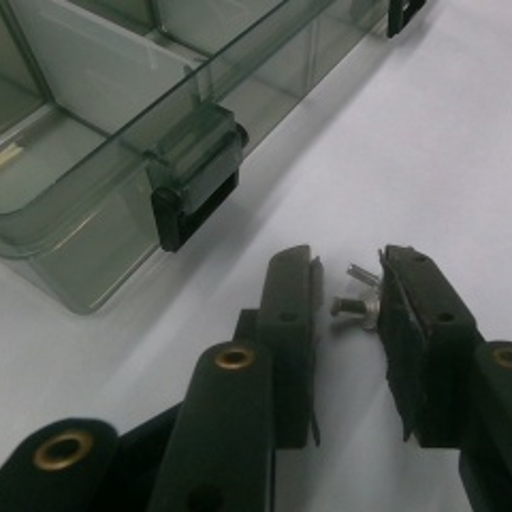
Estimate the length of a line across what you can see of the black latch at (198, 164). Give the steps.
Actual span ~ 2.6 cm
Edges: (154, 209), (238, 124)
Span in the image = sqrt((238 - 154)**2 + (209 - 124)**2) = 120 px
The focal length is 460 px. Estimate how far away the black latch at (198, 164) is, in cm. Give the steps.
Depth = focal length * actual span / span in the image = 460 * 2.6 / 120 = 10.0 cm
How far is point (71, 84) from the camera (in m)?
0.128
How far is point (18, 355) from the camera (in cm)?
10.4
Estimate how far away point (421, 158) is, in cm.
14.5
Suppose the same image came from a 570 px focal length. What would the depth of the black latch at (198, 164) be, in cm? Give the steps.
Depth = focal length * actual span / span in the image = 570 * 2.6 / 120 = 12.3 cm
